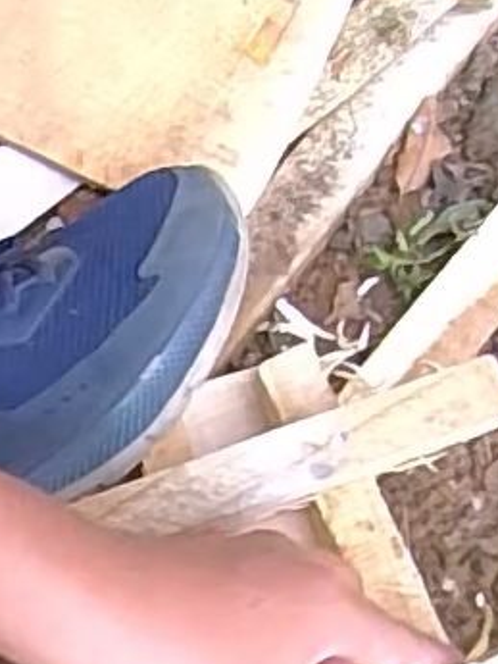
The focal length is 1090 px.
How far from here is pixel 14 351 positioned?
421mm

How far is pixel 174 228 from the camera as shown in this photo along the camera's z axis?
17.59 inches

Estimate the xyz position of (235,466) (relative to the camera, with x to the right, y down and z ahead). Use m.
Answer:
(-0.005, 0.051, 0.430)

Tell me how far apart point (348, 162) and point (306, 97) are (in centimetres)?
4.0

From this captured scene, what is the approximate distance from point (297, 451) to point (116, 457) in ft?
0.233

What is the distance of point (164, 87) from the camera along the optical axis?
0.528 meters

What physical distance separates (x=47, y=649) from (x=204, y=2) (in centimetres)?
34.6

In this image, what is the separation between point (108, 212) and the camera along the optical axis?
46.6 cm

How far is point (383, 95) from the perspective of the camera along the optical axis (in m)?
0.569

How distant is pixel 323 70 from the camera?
55.9cm

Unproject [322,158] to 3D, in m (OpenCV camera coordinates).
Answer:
(0.038, -0.089, 0.559)

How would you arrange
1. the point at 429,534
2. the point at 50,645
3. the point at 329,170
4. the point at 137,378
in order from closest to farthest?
1. the point at 50,645
2. the point at 137,378
3. the point at 429,534
4. the point at 329,170

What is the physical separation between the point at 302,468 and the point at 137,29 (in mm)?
238

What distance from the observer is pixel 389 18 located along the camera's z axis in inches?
22.15

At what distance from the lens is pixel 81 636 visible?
30.8 centimetres

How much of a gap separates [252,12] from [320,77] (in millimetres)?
49

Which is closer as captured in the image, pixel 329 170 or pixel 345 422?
pixel 345 422

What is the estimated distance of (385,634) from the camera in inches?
15.31

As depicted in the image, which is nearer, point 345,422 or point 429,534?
point 345,422

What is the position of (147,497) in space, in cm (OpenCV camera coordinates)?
(-3.9, 6.2, 42.4)

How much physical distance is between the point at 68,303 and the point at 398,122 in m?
0.226

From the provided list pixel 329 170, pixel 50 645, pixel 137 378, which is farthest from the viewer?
pixel 329 170
